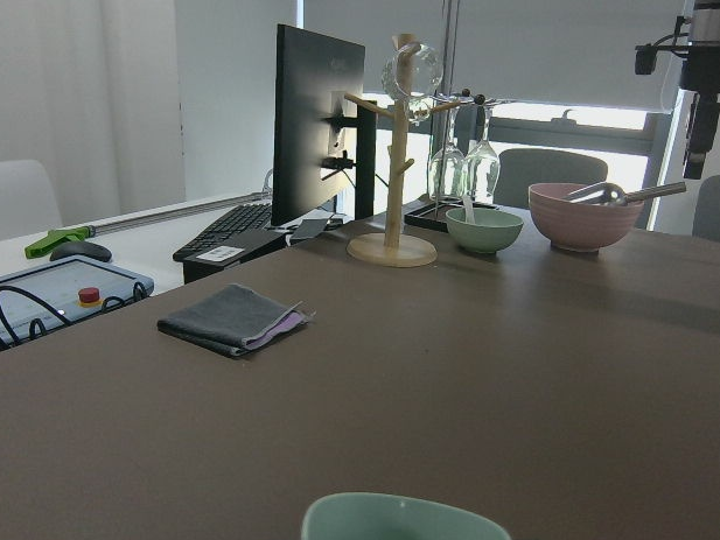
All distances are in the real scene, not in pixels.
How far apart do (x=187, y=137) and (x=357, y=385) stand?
197.8 cm

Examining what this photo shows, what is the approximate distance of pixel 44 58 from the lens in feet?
7.582

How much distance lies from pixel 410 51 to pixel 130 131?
1.923 metres

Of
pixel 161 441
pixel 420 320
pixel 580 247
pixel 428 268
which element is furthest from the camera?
pixel 580 247

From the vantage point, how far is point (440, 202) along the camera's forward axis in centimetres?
117.8

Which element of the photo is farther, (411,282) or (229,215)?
(229,215)

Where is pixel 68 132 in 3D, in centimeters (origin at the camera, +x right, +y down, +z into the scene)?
(-128.7, -60.8, 240.6)

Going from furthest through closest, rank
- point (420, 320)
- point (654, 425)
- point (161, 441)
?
point (420, 320), point (654, 425), point (161, 441)

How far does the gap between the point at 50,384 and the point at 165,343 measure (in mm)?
113

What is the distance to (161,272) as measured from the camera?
41.75 inches

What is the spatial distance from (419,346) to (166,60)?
1.963 meters

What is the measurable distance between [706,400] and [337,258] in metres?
0.529

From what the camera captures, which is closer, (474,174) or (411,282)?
(411,282)

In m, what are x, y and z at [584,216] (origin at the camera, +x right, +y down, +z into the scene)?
(0.374, -0.090, 0.904)

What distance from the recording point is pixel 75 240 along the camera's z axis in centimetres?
114.3

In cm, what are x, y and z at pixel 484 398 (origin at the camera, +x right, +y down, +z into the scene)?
(11.6, 12.0, 50.4)

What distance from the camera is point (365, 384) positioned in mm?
518

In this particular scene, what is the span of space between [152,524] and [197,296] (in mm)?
376

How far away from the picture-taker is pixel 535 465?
418 millimetres

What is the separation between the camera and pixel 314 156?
1025 mm

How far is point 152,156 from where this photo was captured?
7.599 ft

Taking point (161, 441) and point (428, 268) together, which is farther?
point (428, 268)

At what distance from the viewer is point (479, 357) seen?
1.900 ft
